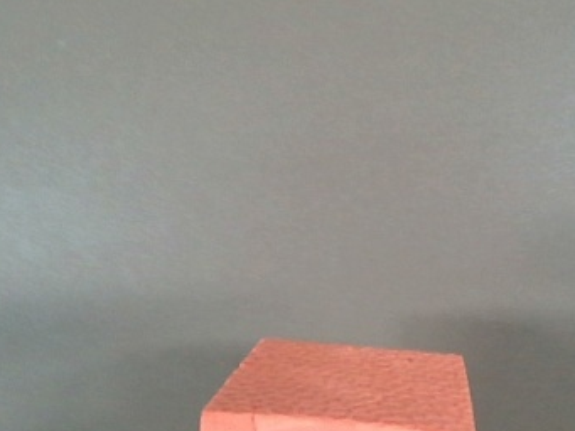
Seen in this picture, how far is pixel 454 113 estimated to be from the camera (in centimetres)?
28.2

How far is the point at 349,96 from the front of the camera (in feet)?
0.95

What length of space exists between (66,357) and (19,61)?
134 mm

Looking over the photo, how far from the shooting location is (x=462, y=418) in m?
0.14

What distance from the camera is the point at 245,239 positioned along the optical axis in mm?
296

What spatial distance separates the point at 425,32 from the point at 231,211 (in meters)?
0.12

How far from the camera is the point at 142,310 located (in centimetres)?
30.3

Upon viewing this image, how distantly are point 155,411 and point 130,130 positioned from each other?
0.13 metres

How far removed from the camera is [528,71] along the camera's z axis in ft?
0.91

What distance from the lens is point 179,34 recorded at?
302mm

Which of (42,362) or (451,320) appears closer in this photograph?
(451,320)

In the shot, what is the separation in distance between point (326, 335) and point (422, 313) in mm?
44

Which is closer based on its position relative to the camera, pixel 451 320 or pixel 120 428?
pixel 451 320

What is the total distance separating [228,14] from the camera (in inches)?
11.76

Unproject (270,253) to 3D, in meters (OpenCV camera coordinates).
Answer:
(-0.007, 0.017, 0.294)

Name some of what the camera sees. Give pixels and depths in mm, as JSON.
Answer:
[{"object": "orange block", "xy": [339, 420], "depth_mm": 137}]

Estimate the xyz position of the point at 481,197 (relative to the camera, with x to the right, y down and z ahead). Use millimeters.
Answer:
(85, -8, 279)
